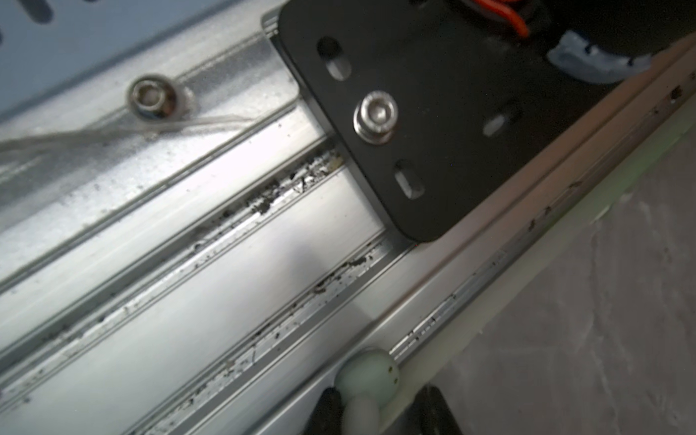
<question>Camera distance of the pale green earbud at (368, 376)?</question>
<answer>89 millimeters</answer>
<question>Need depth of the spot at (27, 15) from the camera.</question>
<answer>82 millimeters</answer>
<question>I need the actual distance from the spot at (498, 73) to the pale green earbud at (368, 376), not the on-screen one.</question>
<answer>89 millimeters</answer>
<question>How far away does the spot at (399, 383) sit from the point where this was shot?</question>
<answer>96 millimeters</answer>
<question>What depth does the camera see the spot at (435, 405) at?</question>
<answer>82 millimeters</answer>
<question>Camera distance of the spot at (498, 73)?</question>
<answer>95 millimeters</answer>
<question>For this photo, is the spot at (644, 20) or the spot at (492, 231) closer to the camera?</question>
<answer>The spot at (644, 20)</answer>
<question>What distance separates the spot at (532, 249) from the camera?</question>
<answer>106 millimeters</answer>
